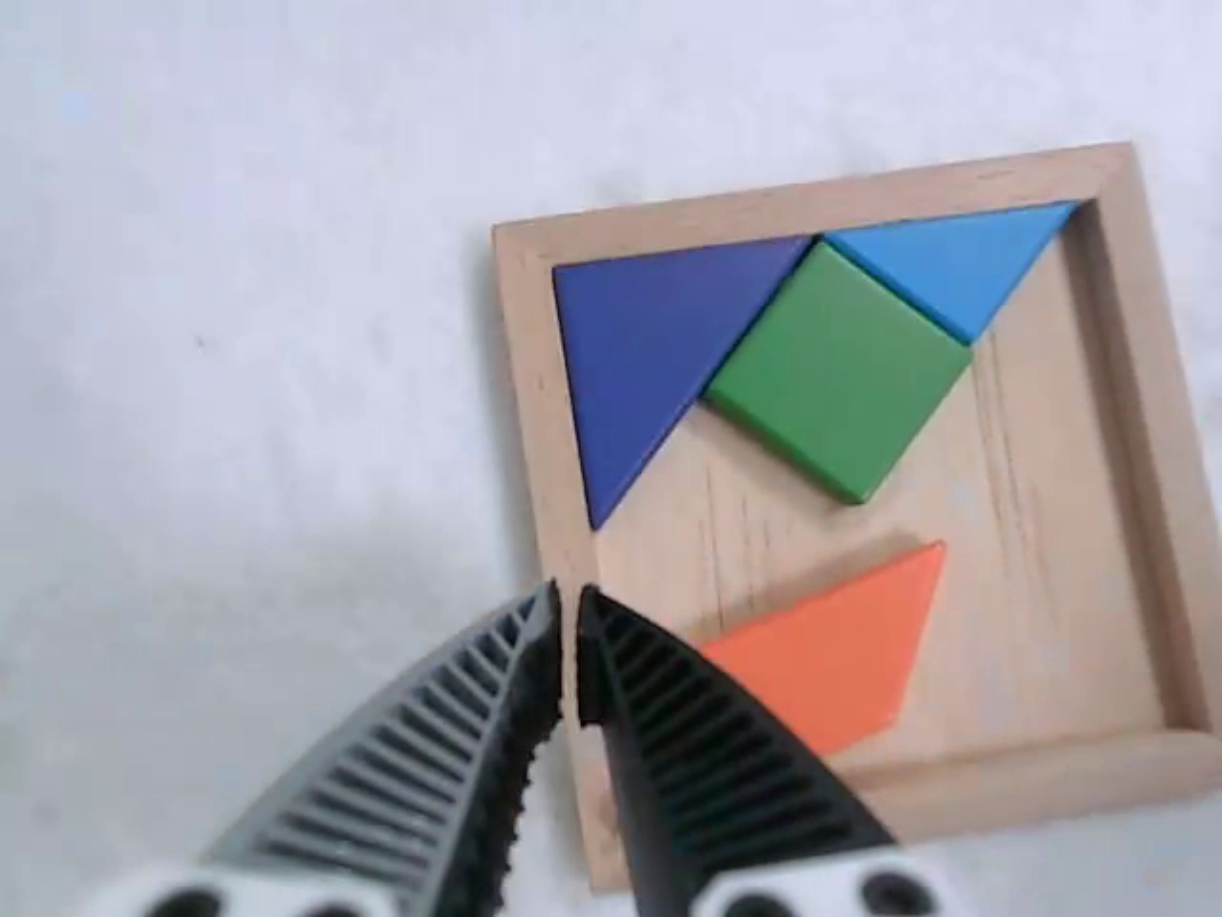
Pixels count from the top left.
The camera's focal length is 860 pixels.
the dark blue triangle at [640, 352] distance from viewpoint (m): 0.154
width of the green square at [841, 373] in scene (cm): 3.4
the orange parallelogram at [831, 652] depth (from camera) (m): 0.153
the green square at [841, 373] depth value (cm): 15.4
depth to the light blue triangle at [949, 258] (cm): 15.8
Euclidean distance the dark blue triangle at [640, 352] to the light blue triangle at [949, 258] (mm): 59
